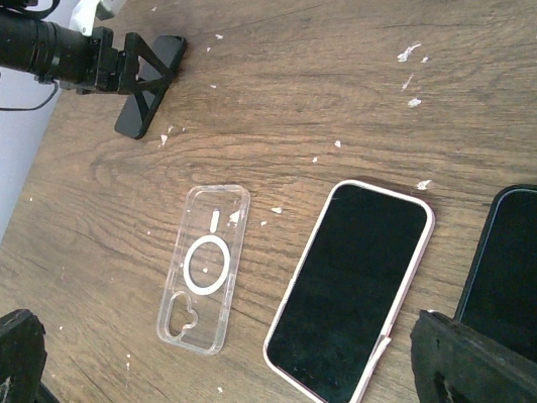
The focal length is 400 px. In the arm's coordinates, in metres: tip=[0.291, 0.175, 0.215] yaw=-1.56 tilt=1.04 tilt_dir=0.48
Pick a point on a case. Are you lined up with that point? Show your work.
Case: pixel (204, 268)
Where the gripper would land if lowered straight down: (428, 362)
Gap right in the picture ≈ -0.180 m
Gap up in the picture ≈ 0.086 m
Picture right, in the arm's axes = (cos(yaw), sin(yaw)) = (cos(-1.56), sin(-1.56)) = (0.011, -1.000)
Picture up, in the arm's axes = (-sin(yaw), cos(yaw)) = (1.000, 0.011)
Move = gap right × picture right + gap up × picture up = -0.180 × (0.011, -1.000) + 0.086 × (1.000, 0.011) = (0.084, 0.181) m
New position = tip + move = (0.291, 0.175) + (0.084, 0.181) = (0.375, 0.356) m
Length of the move = √(0.084² + 0.181²) = 0.200 m
Lined up (within 0.02 m)? 0.200 ≥ 0.02, so no
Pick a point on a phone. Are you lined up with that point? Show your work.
Phone: pixel (327, 338)
Where the gripper would land if lowered straight down: (428, 362)
Gap right in the picture ≈ -0.059 m
Gap up in the picture ≈ 0.016 m
Picture right, in the arm's axes = (cos(yaw), sin(yaw)) = (cos(-1.56), sin(-1.56)) = (0.011, -1.000)
Picture up, in the arm's axes = (-sin(yaw), cos(yaw)) = (1.000, 0.011)
Move = gap right × picture right + gap up × picture up = -0.059 × (0.011, -1.000) + 0.016 × (1.000, 0.011) = (0.015, 0.059) m
New position = tip + move = (0.291, 0.175) + (0.015, 0.059) = (0.306, 0.234) m
Length of the move = √(0.015² + 0.059²) = 0.061 m
Lined up (within 0.02 m)? 0.061 ≥ 0.02, so no
